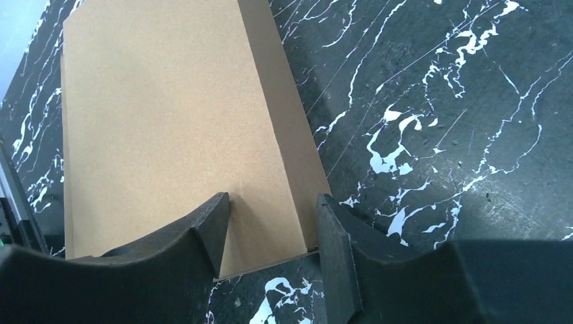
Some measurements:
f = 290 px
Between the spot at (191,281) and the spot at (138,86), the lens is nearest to the spot at (191,281).
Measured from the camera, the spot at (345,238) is 8.6 centimeters away.
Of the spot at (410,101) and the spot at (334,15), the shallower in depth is the spot at (410,101).
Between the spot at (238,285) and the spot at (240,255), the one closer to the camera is the spot at (240,255).
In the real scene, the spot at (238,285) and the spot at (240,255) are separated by 7.9 centimeters, point to point.
